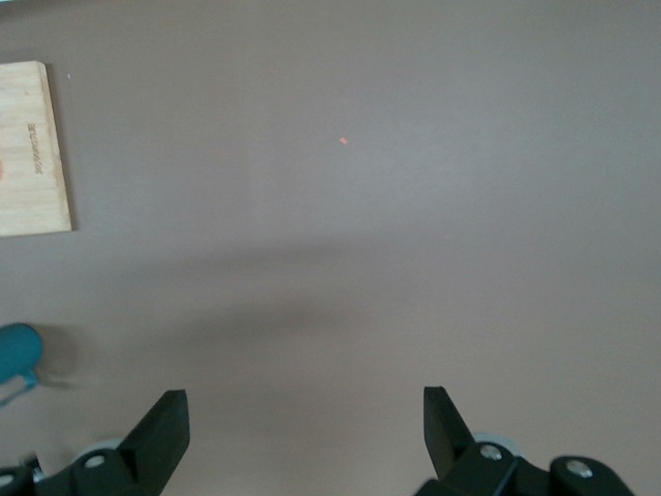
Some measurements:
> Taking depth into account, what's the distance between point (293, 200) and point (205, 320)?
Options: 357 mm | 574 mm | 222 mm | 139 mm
222 mm
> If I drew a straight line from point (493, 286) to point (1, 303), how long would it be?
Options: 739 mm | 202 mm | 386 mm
739 mm
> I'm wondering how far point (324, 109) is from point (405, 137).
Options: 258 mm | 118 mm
118 mm
